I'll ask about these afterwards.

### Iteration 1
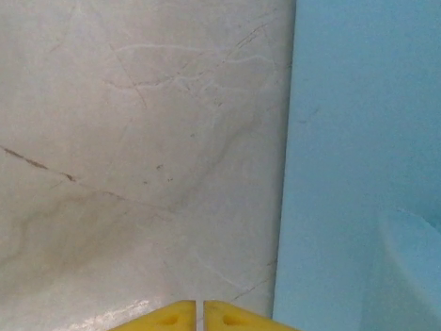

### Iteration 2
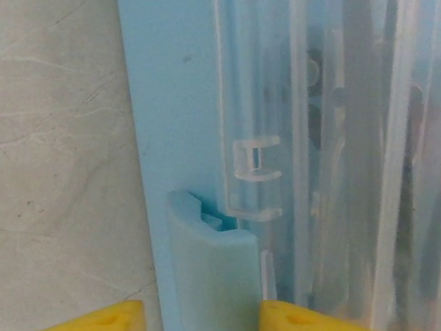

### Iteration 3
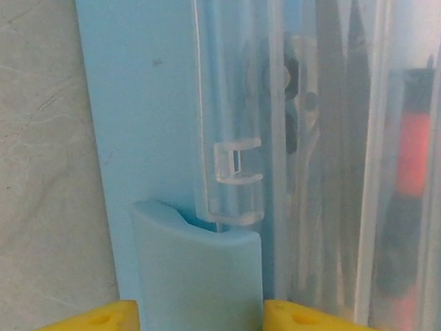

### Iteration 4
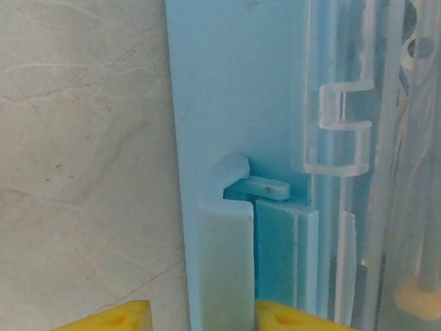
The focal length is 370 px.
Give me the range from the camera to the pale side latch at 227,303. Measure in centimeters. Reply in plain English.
Close to 7.9cm.
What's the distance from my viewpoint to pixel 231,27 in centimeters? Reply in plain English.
10.9cm from the camera.
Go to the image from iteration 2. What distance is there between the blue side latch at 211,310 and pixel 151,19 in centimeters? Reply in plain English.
Somewhere around 8.7cm.
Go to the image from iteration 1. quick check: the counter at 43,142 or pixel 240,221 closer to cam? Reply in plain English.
The counter at 43,142, I think.
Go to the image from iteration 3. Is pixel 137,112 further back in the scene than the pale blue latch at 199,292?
Yep
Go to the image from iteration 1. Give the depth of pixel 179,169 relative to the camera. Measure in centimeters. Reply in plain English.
Somewhere near 10.7cm.
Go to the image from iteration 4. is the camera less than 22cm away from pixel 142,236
Yep
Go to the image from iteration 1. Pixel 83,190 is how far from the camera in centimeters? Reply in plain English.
9.1cm from the camera.
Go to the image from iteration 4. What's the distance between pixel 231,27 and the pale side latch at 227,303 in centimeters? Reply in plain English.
Around 7.6cm.
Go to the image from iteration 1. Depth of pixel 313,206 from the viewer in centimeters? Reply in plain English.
Pixel 313,206 sits about 11.8cm away.
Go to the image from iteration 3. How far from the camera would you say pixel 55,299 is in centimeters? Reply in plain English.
About 13.6cm from the camera.
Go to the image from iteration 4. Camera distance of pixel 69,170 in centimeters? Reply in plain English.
Close to 12.1cm.
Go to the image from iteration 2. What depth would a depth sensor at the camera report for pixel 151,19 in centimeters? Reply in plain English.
Roughly 11.5cm.
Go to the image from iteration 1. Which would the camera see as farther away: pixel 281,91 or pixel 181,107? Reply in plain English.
Pixel 281,91 is further away.
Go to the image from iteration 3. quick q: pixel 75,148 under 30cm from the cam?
Yep
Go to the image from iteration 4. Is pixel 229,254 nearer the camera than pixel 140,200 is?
Yep
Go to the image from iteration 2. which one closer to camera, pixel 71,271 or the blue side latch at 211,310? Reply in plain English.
The blue side latch at 211,310 is nearer.
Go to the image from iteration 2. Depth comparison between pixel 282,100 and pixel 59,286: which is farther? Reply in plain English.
That's pixel 59,286.
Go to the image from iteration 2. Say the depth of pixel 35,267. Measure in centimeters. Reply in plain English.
Looks like 13.4cm.
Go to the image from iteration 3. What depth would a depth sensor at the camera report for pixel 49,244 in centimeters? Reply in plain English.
The camera is 13.3cm from pixel 49,244.
